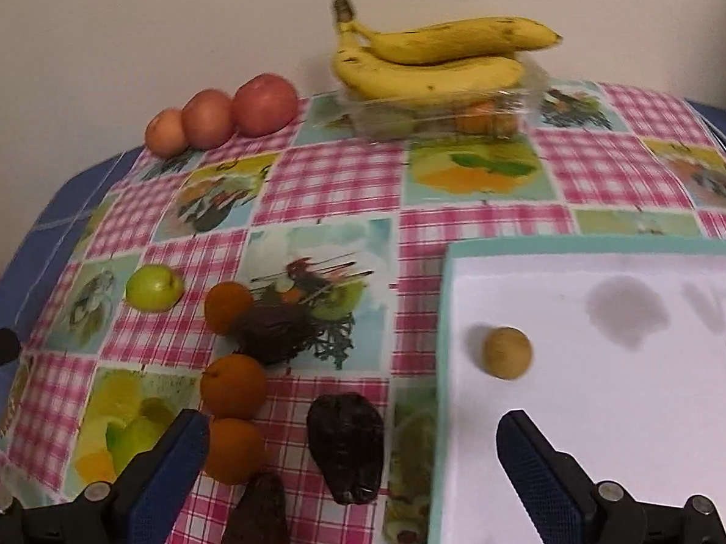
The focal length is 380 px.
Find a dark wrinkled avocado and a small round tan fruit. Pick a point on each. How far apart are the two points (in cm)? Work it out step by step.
Dark wrinkled avocado: at (346, 431), depth: about 16.1 cm
Small round tan fruit: at (505, 346), depth: about 16.7 cm
Offset in the image plane: about 8.4 cm
Depth offset = 16.7 - 16.1 = 0.6 cm
Total distance = sqrt(offset in the image plane^2 + depth offset^2) = sqrt(8.4^2 + 0.6^2) = 8.4 cm
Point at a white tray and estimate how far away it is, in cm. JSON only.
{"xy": [638, 329], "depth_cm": 16.8}
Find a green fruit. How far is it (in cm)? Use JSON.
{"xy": [153, 288], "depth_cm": 25.0}
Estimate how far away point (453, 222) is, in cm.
24.2
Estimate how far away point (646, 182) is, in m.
0.216
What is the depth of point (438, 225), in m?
0.245
